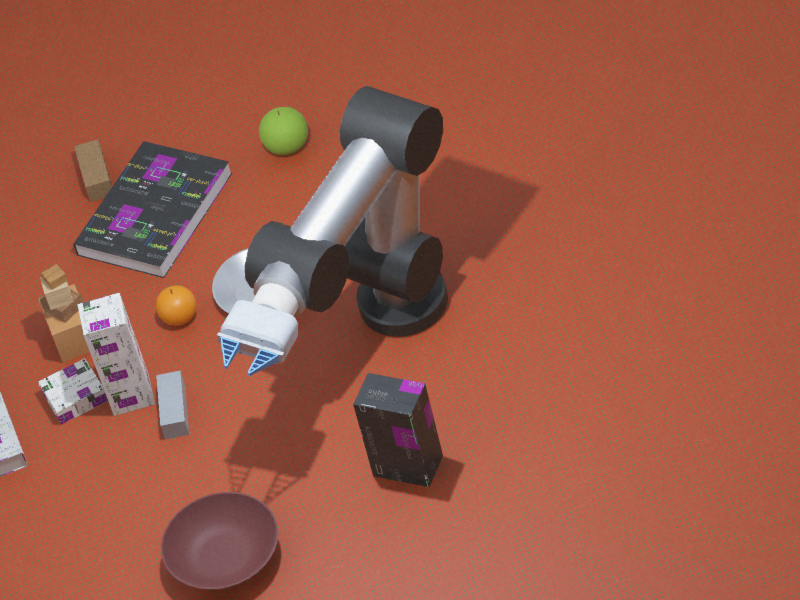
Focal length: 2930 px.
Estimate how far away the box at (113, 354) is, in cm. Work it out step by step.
True span ~ 7.2 cm
Edge pixels: (94, 362), (138, 346)
Span in pixels = sqrt((138 - 94)**2 + (362 - 346)**2) = 47 px
Distance = focal length * true span / span in pixels = 2930 * 7.2 / 47 = 448.9 cm
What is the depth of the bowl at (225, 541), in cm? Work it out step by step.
True span ~ 17.3 cm
Edge pixels: (162, 541), (277, 541)
Span in pixels = 277 - 162 = 115 px
Distance = focal length * true span / span in pixels = 2930 * 17.3 / 115 = 440.8 cm
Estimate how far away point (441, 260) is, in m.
4.56
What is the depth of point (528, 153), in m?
4.80
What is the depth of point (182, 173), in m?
4.86
